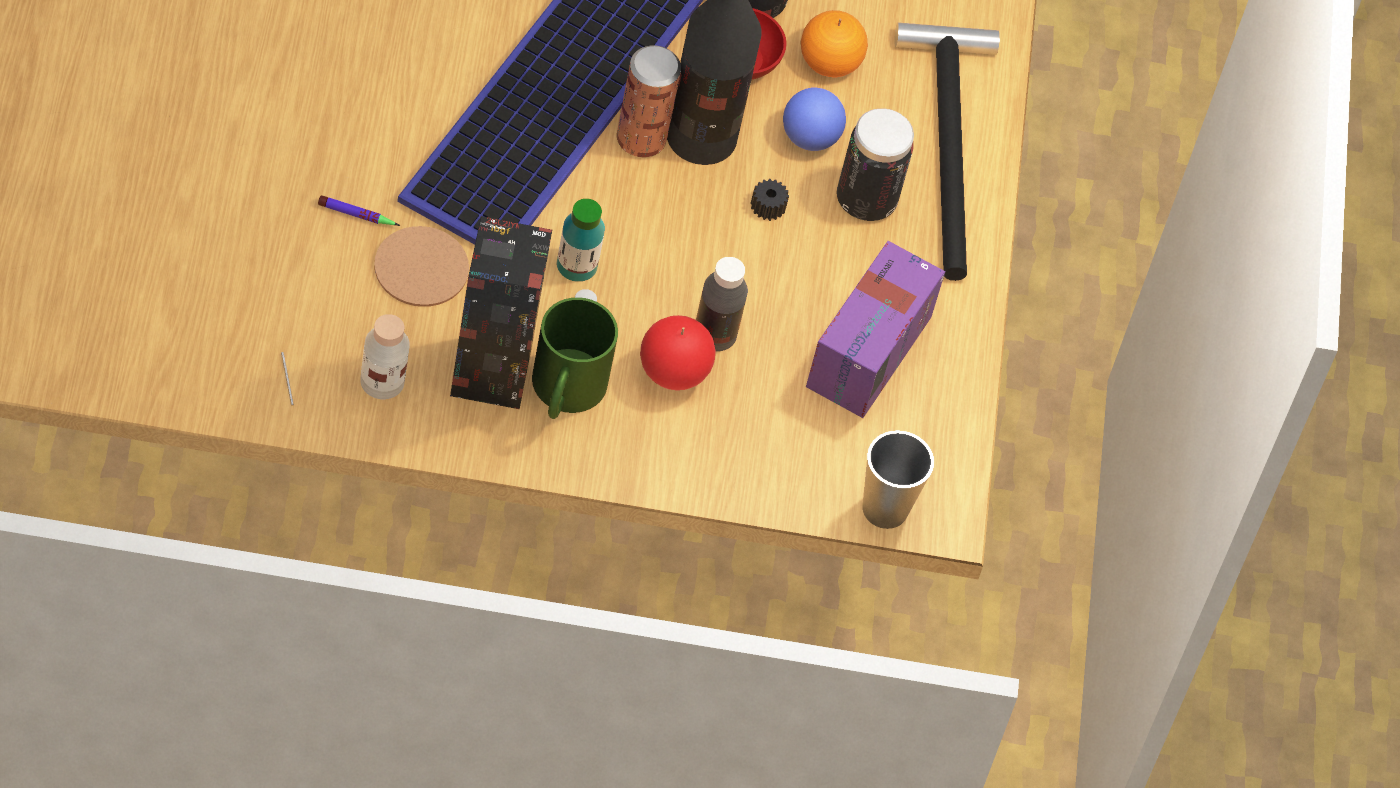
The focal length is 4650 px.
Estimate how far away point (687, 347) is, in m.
4.69
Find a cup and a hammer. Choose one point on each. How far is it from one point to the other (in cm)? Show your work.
Cup: at (895, 477), depth ≈ 468.4 cm
Hammer: at (950, 124), depth ≈ 493.4 cm
Offset across the image ≈ 37.6 cm
Depth offset = 493.4 − 468.4 = 25.0 cm
Straight-line distance = √(offset across the image² + depth offset²) = √(37.6² + 25.0²) = 45.2 cm
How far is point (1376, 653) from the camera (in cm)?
552.9
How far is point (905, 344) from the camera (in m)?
4.76
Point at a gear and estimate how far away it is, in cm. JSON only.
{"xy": [769, 199], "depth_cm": 485.4}
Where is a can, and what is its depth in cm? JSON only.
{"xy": [648, 101], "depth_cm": 480.3}
